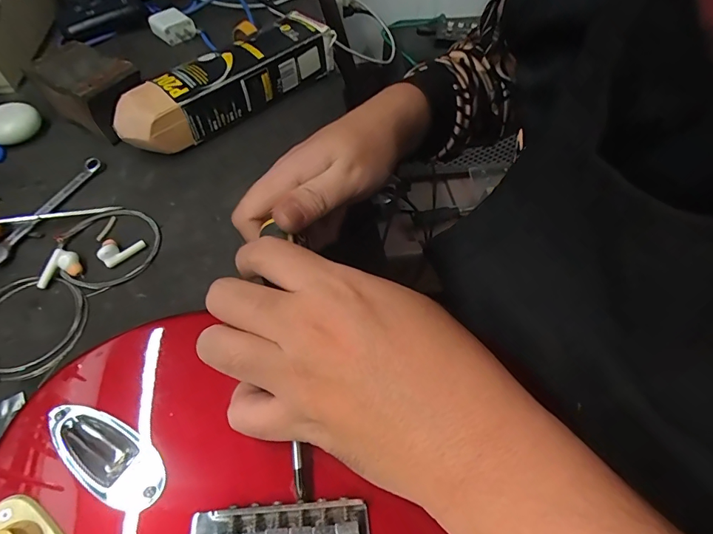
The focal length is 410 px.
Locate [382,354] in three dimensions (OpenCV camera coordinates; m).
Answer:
(0.011, 0.037, 0.176)

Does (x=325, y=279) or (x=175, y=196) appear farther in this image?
(x=175, y=196)

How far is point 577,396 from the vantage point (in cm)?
26.2

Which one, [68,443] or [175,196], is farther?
[175,196]

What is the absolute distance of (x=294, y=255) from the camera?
0.198m

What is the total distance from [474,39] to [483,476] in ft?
1.272

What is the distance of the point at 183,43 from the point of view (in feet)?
1.790

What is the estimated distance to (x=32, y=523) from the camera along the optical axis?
0.626ft

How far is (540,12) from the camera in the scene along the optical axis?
9.81 inches

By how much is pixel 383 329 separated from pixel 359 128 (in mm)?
167

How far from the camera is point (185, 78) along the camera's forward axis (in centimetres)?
39.2

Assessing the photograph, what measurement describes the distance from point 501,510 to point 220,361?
0.129 metres

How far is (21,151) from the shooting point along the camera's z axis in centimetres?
42.4

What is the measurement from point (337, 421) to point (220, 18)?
23.37 inches

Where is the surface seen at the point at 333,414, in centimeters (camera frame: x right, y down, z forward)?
(-1.0, 6.4, 17.8)

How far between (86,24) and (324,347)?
61.4cm

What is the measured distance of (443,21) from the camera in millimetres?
757

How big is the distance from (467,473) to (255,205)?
0.636 feet

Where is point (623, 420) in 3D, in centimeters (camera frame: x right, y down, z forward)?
(15.7, 9.1, 24.9)

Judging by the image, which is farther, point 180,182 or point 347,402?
point 180,182

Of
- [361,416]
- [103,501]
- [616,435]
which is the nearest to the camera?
[361,416]

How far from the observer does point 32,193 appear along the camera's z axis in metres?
0.389

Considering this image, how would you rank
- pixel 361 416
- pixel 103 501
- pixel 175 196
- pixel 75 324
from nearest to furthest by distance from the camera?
1. pixel 361 416
2. pixel 103 501
3. pixel 75 324
4. pixel 175 196
